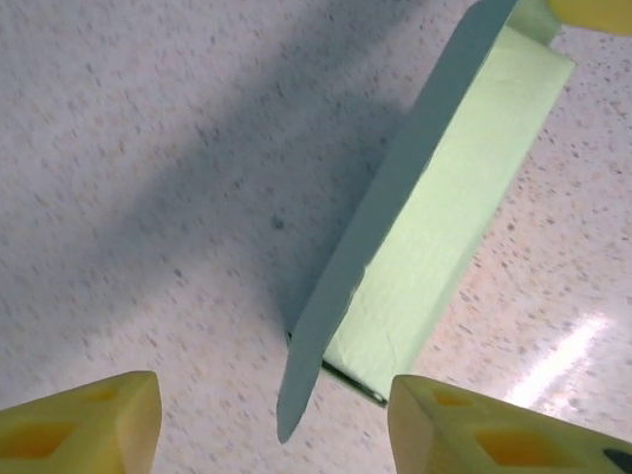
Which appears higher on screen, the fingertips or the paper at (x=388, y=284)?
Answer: the paper at (x=388, y=284)
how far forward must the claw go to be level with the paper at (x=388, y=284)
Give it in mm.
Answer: 63 millimetres
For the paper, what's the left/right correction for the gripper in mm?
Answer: 38 millimetres right
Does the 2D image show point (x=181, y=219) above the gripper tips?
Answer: yes
